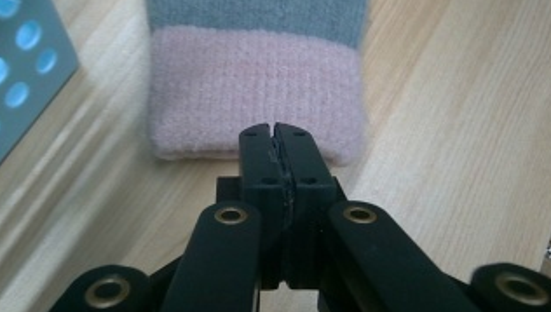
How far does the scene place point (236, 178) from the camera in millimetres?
91

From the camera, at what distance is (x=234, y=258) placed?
63mm

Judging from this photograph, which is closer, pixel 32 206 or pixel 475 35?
pixel 32 206

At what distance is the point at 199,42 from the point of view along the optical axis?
0.15 m

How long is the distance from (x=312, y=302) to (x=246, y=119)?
71 millimetres

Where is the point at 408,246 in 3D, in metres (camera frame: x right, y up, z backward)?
(0.023, -0.016, -0.068)

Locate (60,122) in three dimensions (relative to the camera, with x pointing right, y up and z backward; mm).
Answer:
(-83, 13, -140)

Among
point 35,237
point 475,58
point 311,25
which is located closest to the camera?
point 35,237

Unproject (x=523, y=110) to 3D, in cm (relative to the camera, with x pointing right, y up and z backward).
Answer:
(11.3, 2.1, -18.2)

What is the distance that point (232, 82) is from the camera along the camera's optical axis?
0.466 feet

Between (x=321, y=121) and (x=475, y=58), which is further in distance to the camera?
(x=475, y=58)

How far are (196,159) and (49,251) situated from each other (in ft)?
0.20

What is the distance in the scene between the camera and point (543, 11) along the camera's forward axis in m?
0.20

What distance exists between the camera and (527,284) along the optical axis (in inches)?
2.49

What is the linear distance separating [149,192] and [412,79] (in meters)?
0.12

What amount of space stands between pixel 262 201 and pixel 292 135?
1.14 inches

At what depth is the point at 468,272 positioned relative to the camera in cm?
15.4

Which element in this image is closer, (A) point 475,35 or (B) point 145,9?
(B) point 145,9

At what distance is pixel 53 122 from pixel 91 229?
0.04m

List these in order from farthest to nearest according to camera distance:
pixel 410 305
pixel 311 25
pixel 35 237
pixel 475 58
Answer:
pixel 475 58, pixel 311 25, pixel 35 237, pixel 410 305

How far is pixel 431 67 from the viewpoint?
0.589 ft

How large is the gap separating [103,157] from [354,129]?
0.313 feet

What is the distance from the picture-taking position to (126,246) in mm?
131
